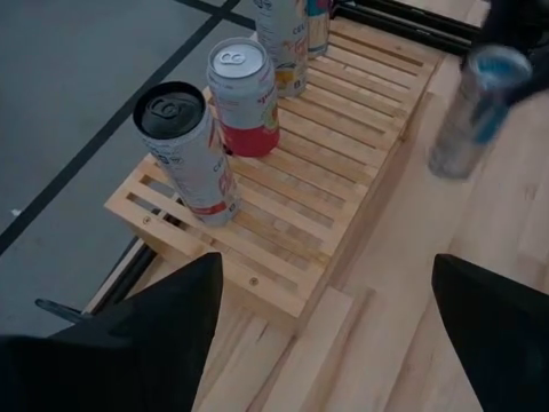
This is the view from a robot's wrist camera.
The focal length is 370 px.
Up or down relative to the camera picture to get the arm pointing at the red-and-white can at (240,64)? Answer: Up.
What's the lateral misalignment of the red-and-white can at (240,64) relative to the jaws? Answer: 2.6 inches left.
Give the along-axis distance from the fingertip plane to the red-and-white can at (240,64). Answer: 10.6 inches.
